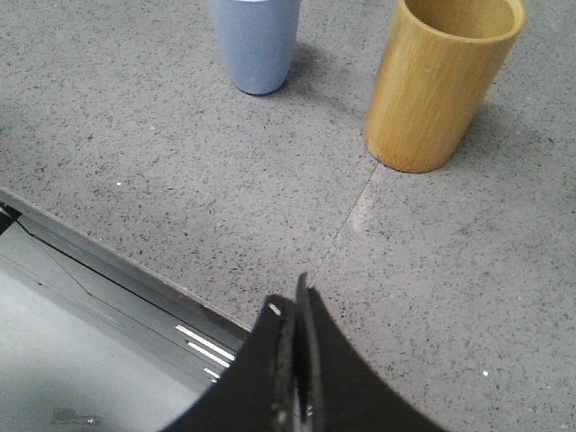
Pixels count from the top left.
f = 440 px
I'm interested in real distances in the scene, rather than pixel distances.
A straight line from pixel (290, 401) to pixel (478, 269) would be 0.280m long.
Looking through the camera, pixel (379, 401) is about 0.068m away.
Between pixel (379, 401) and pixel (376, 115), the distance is 0.312m.
